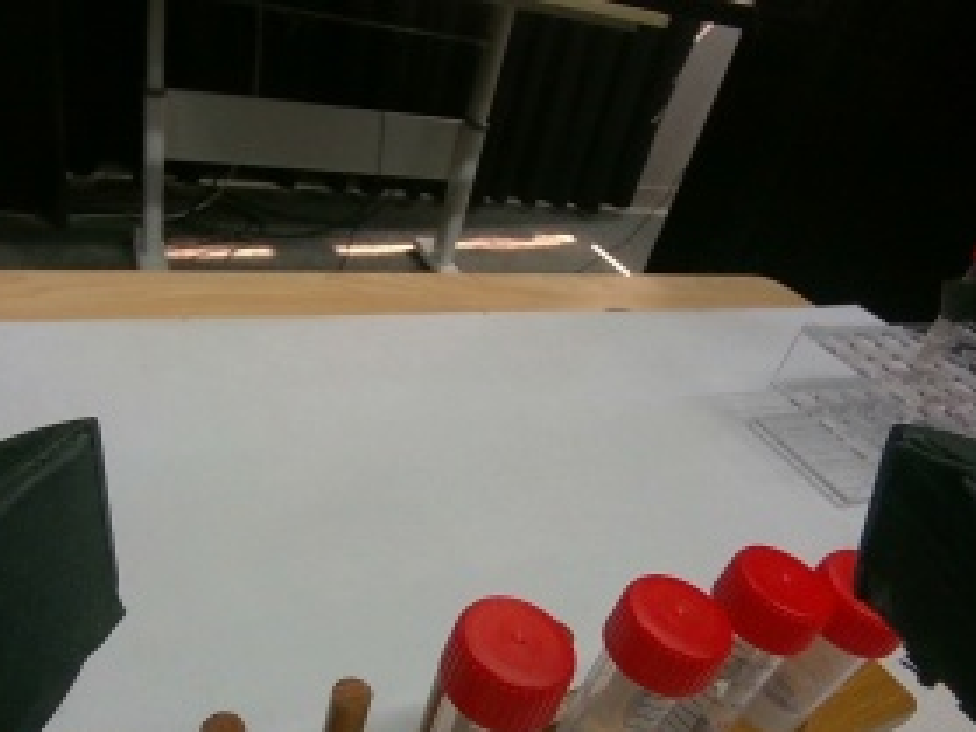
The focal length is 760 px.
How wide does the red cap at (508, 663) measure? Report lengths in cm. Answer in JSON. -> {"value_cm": 2.0}
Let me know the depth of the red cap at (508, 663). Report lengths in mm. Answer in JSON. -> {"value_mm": 120}
